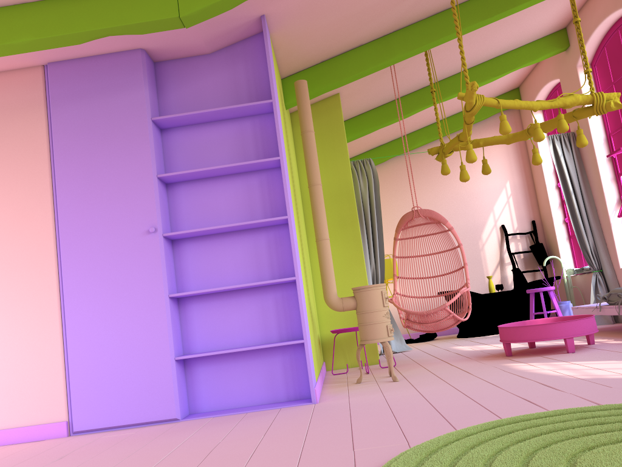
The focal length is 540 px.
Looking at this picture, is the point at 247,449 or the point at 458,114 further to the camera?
the point at 458,114

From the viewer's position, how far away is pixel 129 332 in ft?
13.2

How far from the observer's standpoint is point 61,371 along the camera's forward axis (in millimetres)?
4048

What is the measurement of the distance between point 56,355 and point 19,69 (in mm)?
2328

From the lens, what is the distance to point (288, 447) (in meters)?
2.69

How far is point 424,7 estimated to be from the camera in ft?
17.5

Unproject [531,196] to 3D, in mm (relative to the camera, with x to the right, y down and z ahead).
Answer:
(3874, -756, 9477)

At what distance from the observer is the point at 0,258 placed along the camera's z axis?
13.8 feet

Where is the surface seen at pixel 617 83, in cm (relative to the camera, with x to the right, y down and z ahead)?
(392, -200, 689)

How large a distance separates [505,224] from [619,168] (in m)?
2.50

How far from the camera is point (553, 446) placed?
1935 mm

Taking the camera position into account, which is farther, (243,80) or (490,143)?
(490,143)

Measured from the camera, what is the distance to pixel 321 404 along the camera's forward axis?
12.6 ft

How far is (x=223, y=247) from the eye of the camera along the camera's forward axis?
4.35 metres

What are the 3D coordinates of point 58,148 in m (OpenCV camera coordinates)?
(-2.00, -0.72, 4.26)

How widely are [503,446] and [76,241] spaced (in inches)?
134

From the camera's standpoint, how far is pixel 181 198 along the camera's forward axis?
442cm

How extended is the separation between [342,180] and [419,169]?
12.1 ft

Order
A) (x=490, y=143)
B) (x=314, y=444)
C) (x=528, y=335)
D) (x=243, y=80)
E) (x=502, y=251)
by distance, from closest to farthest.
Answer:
1. (x=314, y=444)
2. (x=243, y=80)
3. (x=528, y=335)
4. (x=490, y=143)
5. (x=502, y=251)

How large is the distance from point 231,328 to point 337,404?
105 centimetres

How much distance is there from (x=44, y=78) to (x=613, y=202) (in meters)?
6.83

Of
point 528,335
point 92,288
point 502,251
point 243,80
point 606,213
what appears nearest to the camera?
point 92,288

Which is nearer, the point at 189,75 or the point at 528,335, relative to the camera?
the point at 189,75
